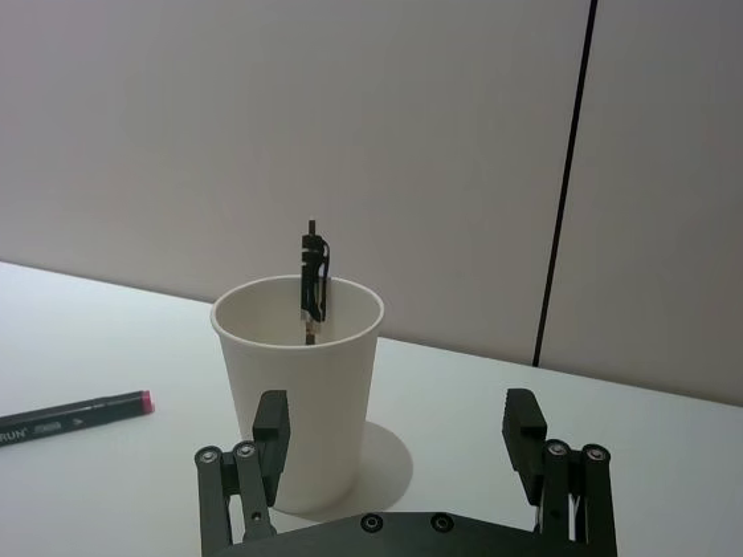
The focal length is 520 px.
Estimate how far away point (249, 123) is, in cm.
45.0
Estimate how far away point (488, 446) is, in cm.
34.3
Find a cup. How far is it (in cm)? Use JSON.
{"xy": [298, 373], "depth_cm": 23.7}
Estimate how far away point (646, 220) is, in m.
0.367
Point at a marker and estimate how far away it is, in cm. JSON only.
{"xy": [45, 423], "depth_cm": 33.9}
